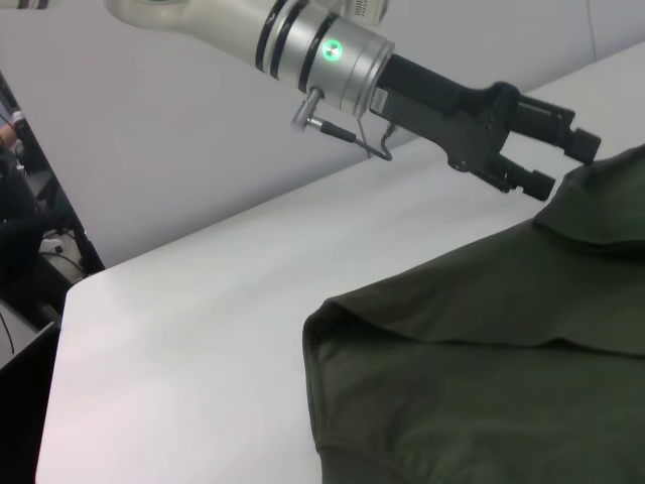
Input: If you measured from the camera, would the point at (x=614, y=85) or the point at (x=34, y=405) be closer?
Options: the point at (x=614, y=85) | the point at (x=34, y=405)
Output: the point at (x=34, y=405)
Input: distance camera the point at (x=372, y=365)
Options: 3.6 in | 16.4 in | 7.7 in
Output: 16.4 in
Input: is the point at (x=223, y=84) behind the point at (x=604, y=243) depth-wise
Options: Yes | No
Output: Yes
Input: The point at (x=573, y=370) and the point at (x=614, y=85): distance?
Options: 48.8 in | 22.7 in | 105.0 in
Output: 22.7 in
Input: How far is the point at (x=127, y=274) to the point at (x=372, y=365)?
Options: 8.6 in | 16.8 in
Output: 16.8 in
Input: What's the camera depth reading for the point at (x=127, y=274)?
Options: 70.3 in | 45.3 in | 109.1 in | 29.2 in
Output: 29.2 in
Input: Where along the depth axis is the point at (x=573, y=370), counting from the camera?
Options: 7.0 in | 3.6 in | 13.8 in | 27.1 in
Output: 13.8 in
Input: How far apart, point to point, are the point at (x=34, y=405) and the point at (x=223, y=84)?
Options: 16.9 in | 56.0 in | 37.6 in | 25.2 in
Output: 16.9 in
